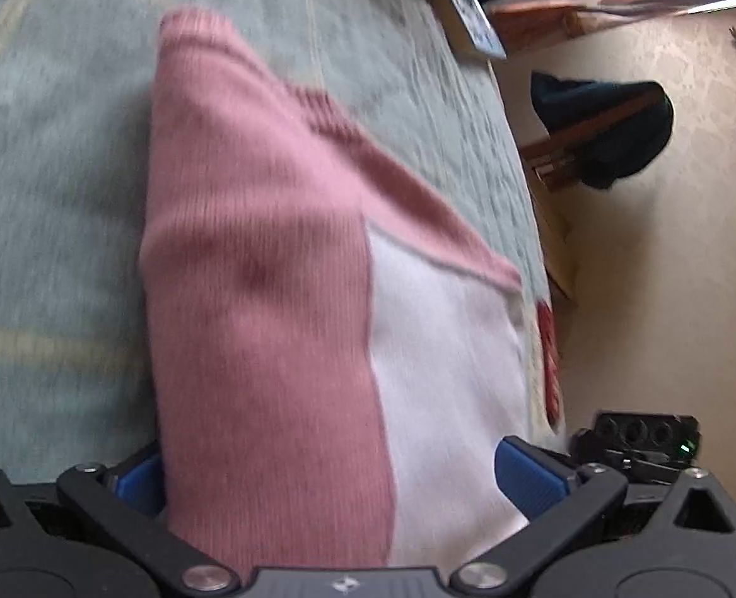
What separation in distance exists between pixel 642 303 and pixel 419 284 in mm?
1552

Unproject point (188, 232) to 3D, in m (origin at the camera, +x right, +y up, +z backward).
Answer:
(-0.048, 0.018, -0.118)

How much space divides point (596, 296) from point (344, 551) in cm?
163.6

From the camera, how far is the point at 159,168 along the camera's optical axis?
12.6 cm

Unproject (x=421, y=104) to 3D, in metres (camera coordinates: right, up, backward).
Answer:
(0.046, 0.164, -0.372)

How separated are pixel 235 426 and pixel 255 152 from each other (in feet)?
0.262

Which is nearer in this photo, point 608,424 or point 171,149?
point 171,149

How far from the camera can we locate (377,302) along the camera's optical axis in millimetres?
158

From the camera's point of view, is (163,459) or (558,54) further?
(558,54)

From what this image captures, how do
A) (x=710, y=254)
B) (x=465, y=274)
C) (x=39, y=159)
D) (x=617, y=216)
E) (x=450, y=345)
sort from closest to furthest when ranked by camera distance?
(x=39, y=159) → (x=450, y=345) → (x=465, y=274) → (x=710, y=254) → (x=617, y=216)

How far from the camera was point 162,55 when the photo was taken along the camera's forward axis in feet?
0.437

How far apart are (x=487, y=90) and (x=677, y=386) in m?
1.244

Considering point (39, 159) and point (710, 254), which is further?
point (710, 254)

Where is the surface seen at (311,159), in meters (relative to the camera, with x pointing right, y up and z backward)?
(-0.019, 0.049, -0.159)

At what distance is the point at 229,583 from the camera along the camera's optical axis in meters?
0.058

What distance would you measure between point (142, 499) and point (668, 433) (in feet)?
1.179

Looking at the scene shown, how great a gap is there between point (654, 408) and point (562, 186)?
0.820 metres

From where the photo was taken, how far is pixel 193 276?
118 millimetres

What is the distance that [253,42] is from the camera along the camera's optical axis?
0.669 feet

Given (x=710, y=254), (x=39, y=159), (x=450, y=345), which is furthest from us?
(x=710, y=254)

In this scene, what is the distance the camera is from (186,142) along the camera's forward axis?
0.127 m

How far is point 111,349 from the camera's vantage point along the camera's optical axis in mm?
122

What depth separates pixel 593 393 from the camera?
150.0 cm
